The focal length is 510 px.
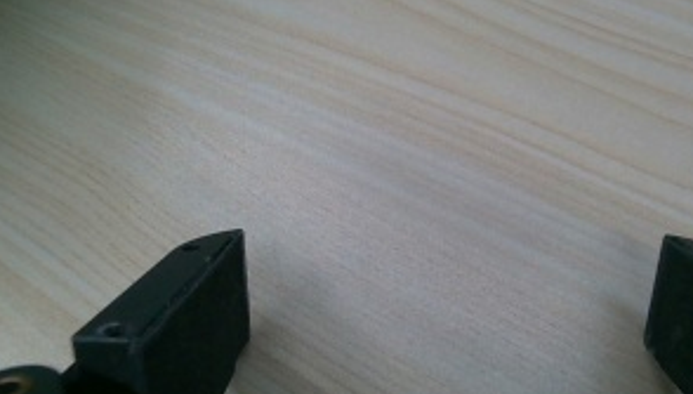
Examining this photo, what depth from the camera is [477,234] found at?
0.363 feet

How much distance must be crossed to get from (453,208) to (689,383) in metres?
0.06

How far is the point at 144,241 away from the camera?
0.12 metres

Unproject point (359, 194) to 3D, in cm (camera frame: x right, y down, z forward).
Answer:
(0.3, 0.0, 11.8)

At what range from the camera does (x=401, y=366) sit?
3.84 inches

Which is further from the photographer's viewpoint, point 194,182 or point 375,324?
point 194,182

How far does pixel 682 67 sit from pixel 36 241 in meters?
0.17

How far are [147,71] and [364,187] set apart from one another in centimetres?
6.9

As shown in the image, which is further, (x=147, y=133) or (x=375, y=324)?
(x=147, y=133)

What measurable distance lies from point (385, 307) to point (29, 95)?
10.9 cm

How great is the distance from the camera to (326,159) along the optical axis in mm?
124

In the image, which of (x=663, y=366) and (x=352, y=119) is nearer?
(x=663, y=366)

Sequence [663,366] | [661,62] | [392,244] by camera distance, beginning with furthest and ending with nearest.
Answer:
[661,62] > [392,244] > [663,366]

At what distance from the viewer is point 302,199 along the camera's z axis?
119 mm

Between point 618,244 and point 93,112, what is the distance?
0.13 meters

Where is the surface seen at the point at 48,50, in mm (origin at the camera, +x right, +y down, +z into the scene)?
(-81, -40, 151)

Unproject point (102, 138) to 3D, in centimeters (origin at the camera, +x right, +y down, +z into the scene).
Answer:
(-6.0, -1.4, 13.3)

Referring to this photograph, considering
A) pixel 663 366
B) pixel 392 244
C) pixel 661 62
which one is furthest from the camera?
pixel 661 62

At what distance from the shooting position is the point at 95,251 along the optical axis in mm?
117

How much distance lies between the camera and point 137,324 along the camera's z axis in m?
0.06

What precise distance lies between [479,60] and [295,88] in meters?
0.05

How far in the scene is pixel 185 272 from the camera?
0.07 metres

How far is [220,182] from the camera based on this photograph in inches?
4.85
